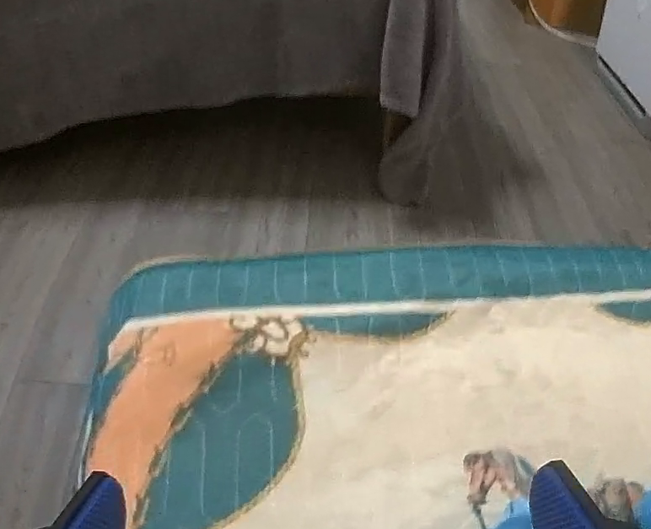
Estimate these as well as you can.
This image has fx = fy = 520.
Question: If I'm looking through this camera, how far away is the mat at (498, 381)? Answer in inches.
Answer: 11.5 in.

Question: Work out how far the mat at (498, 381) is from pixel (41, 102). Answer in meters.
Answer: Somewhere around 0.785 m.

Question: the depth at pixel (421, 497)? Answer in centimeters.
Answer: I'd estimate 24.7 cm.

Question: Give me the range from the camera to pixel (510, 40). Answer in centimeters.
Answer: 128.6 cm, roughly.

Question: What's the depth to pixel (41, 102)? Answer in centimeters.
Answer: Approximately 72.5 cm.

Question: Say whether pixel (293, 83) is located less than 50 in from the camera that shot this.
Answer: Yes

